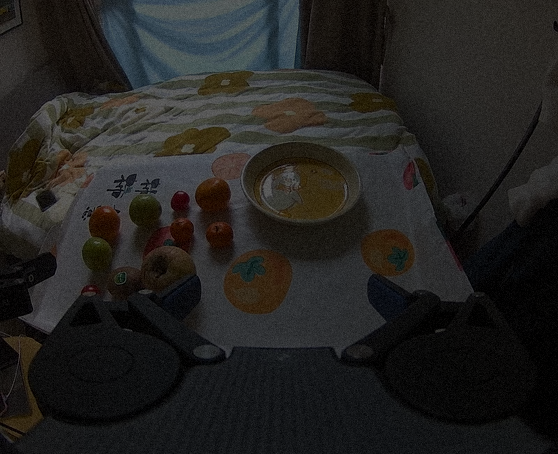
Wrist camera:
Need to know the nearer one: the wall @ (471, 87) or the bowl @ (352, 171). bowl
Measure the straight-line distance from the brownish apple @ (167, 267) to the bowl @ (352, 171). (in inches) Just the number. 13.0
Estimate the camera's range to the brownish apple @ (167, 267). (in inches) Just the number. 11.2
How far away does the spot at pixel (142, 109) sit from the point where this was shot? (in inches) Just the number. 41.1
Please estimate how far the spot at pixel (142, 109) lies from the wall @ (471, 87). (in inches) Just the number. 55.3
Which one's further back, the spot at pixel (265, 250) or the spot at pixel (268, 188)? spot at pixel (268, 188)
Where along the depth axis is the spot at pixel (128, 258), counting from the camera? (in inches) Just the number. 14.0
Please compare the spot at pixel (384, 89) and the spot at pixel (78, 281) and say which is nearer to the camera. spot at pixel (78, 281)
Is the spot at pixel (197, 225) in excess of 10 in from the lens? Yes
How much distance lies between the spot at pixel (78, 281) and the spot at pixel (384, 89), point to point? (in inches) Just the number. 65.2
